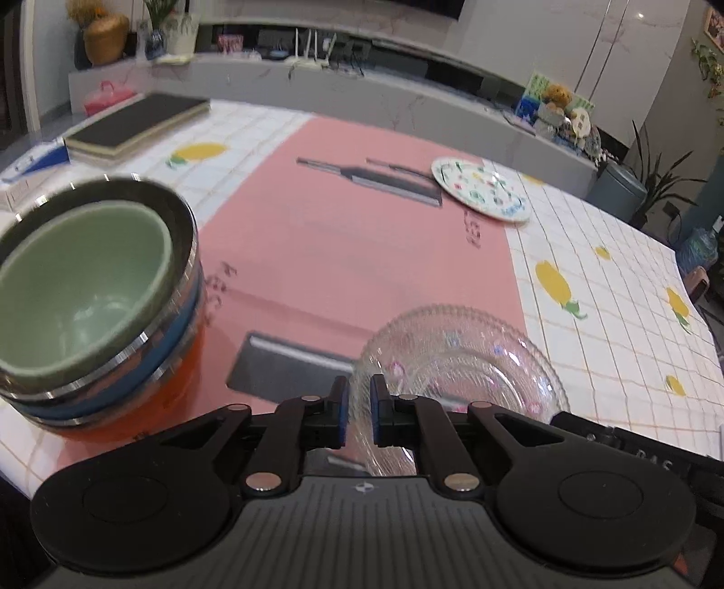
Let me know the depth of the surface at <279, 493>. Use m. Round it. The depth is 0.06 m.
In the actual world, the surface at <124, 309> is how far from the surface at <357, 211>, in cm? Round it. Approximately 23 cm.
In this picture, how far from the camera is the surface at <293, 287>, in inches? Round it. Its depth is about 10 in.
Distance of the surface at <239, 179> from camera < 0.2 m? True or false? False.
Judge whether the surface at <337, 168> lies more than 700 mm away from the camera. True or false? False.
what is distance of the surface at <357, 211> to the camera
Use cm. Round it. The camera is 32 cm from the surface at <357, 211>.
